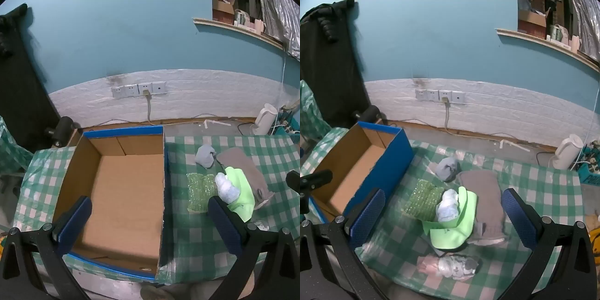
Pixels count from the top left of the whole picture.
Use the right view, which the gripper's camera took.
how far away is the white-blue crumpled cloth at (447, 205) from the camera in this shot
Answer: 29.8 centimeters.
Between the grey cloth at (487, 201) and the white kettle at (565, 154), which is at greater depth?
Answer: The white kettle.
Grasp planning: width of the white-blue crumpled cloth at (447, 205)?
Answer: 4.8 centimeters.
The green cap at (461, 222) — depth?
Answer: 27.8 centimeters.
